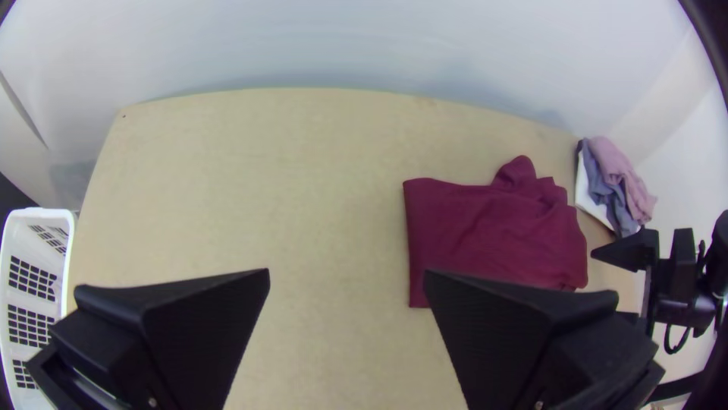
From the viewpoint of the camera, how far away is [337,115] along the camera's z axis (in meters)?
0.384

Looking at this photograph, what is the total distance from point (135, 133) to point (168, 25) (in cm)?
19.1

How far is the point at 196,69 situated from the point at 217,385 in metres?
0.454

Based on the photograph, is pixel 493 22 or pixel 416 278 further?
pixel 493 22

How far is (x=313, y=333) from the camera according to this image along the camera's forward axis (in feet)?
0.838

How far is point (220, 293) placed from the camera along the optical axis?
0.224 feet

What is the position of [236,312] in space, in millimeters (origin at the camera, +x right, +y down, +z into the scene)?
(-36, 34, 77)

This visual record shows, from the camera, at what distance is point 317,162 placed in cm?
34.3

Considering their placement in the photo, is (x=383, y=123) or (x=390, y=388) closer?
(x=390, y=388)

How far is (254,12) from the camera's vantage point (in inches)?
10.98

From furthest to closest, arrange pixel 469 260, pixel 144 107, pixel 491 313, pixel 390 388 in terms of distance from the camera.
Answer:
1. pixel 144 107
2. pixel 469 260
3. pixel 390 388
4. pixel 491 313

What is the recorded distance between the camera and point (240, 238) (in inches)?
11.32

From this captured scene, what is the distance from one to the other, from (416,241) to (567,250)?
9.97 inches

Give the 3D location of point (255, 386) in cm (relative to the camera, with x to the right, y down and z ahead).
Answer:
(-9.6, 18.8, 22.1)

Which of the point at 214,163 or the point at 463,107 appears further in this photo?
the point at 463,107

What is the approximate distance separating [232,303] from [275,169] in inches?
10.81

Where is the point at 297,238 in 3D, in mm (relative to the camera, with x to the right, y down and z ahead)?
(-55, 32, 297)

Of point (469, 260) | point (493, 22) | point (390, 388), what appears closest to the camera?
point (390, 388)

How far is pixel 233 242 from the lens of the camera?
28.4 centimetres

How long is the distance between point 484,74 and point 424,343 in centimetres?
49.4

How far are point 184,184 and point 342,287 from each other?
0.808 feet

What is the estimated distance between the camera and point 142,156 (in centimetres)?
31.3

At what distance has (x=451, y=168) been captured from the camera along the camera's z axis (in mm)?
372
